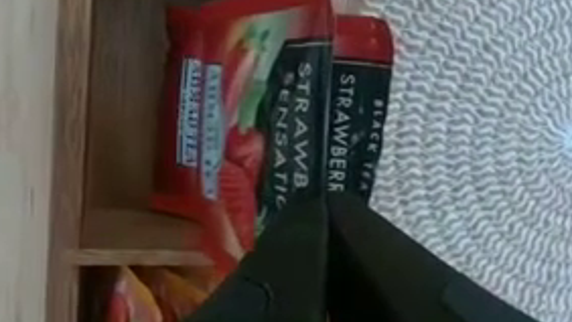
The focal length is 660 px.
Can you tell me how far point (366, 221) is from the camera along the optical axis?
94 millimetres

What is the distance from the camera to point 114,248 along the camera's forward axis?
17.4cm

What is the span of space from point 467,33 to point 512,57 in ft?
0.065

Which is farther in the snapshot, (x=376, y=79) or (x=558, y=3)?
(x=558, y=3)

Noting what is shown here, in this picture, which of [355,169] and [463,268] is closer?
[355,169]

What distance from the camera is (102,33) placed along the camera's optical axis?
0.204 m

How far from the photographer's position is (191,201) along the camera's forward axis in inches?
7.58

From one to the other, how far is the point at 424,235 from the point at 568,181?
0.061m

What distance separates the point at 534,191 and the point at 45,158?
175 mm

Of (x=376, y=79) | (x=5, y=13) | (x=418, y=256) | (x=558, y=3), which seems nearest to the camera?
(x=418, y=256)

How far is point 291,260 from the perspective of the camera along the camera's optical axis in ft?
0.262

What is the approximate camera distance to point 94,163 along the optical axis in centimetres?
21.0

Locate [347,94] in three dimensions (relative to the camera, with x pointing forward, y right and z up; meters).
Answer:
(0.164, 0.015, 0.017)

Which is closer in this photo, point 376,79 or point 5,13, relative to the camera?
point 376,79

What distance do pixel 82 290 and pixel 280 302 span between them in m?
0.120

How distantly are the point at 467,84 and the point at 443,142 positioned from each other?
0.023m

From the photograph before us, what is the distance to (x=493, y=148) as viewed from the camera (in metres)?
0.242

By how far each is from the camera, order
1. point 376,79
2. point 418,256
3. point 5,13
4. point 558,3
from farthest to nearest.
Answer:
point 558,3 → point 5,13 → point 376,79 → point 418,256

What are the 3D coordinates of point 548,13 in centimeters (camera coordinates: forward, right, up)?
(23.8, 9.5, 5.4)

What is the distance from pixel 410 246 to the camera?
8.5cm

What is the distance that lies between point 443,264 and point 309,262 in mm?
16

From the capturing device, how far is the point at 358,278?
0.269 feet

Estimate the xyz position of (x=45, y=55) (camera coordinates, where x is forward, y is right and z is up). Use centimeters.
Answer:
(20.6, -7.7, 3.4)
